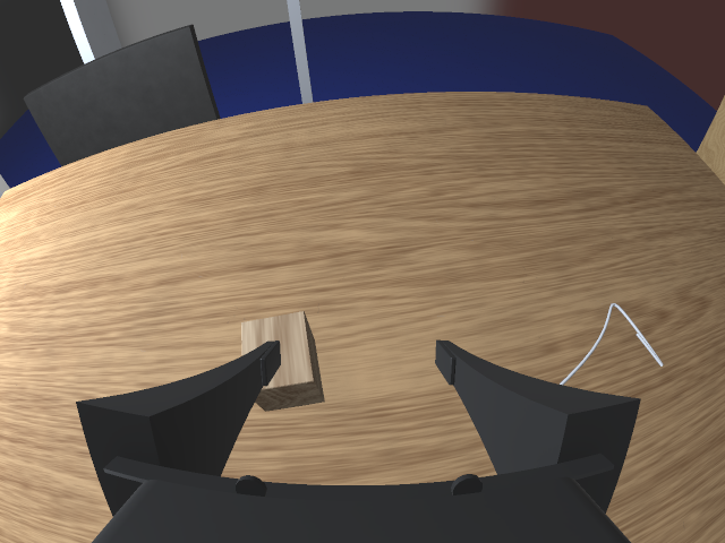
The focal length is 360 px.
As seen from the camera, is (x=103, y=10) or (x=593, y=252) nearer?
(x=593, y=252)

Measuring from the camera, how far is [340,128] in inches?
20.73

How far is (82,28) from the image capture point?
0.821 metres

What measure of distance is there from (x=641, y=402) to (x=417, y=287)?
0.255 m

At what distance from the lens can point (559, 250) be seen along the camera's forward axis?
0.367m

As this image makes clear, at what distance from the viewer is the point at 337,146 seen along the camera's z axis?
496mm

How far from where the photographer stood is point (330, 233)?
39.5 centimetres

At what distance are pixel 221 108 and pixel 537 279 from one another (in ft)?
7.981

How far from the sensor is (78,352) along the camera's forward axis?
312mm

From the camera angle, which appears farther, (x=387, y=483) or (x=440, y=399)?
(x=440, y=399)

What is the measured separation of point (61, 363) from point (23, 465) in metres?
0.134

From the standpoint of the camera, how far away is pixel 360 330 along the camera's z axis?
322 millimetres

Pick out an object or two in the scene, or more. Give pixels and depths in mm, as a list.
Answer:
- block (295, 361): 250 mm

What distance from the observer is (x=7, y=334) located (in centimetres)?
32.5

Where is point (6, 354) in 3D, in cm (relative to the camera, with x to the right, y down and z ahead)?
(-47.9, 11.2, 30.6)

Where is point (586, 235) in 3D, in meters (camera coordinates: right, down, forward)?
(0.271, -0.043, 0.379)

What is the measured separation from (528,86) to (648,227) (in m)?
2.407

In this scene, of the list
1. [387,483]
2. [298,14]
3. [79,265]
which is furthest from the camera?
[298,14]
